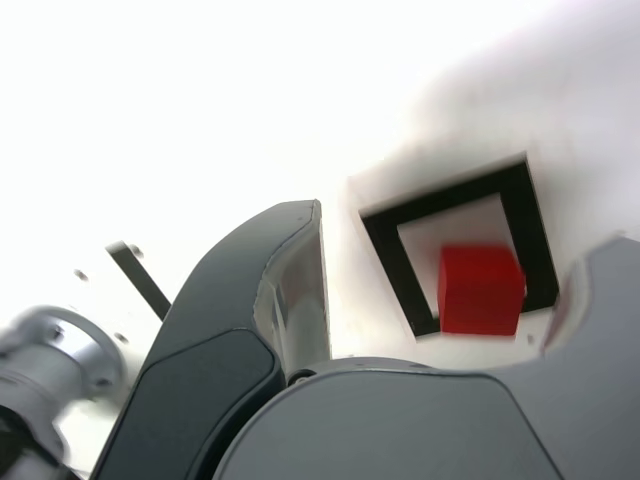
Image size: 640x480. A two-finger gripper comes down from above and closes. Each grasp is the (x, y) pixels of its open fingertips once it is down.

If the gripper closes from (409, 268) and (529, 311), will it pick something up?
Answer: Yes

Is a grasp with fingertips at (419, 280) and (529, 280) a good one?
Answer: Yes

